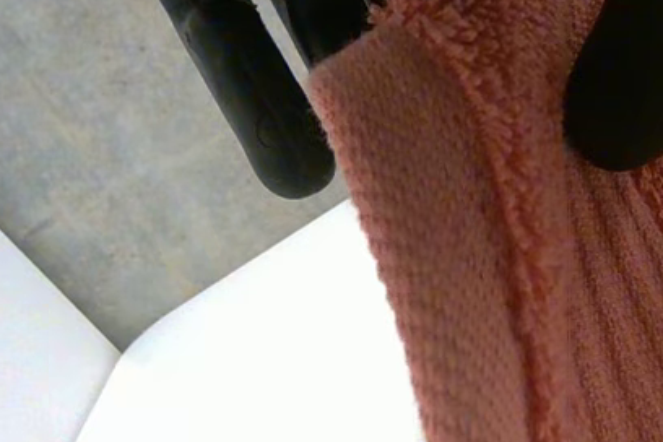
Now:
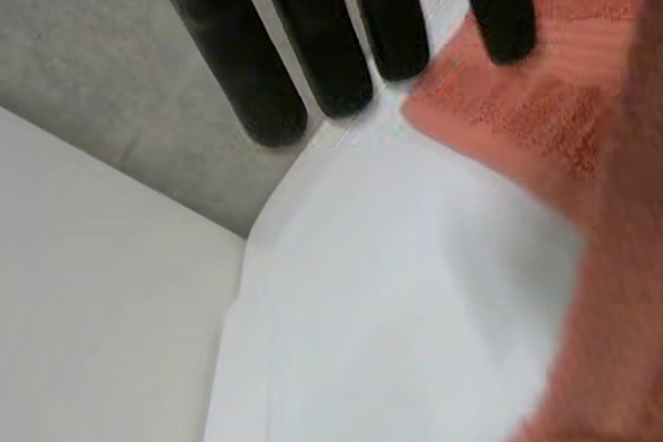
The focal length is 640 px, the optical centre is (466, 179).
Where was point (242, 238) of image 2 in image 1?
[118, 350]
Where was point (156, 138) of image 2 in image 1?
[71, 227]
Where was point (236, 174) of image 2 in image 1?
[137, 284]
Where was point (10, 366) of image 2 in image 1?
out of view
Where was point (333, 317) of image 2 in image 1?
out of view
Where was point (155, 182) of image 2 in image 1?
[51, 267]
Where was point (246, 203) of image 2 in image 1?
[136, 315]
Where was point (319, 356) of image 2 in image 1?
out of view
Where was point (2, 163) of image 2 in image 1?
out of view
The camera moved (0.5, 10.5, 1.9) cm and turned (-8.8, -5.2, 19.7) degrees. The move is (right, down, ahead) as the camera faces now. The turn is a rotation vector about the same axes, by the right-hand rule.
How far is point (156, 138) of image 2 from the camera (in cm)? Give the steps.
In image 1: (71, 227)
Lens distortion: small
With the camera's turn undone = (71, 227) rotated by (8.8, 5.2, -19.7) degrees = (171, 243)
Shift in y = 243 - 138 = 105 px
Pixels from centre = 243 - 179 = 64 px
Depth = (focal length * move down - pixels from centre * move ahead) / shift = (640 * 10.5 - 64 * 1.9) / 105 = (6720 - 121.6) / 105 = 6598.4 / 105 = 62.8 cm
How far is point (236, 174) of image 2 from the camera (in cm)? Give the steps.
In image 1: (137, 284)
Lens distortion: small
With the camera's turn undone = (137, 284) rotated by (8.8, 5.2, -19.7) degrees = (248, 273)
Shift in y = 273 - 174 = 99 px
Pixels from centre = 273 - 179 = 94 px
Depth = (focal length * move down - pixels from centre * move ahead) / shift = (640 * 10.5 - 94 * 1.9) / 99 = (6720 - 178.6) / 99 = 6541.4 / 99 = 66.1 cm
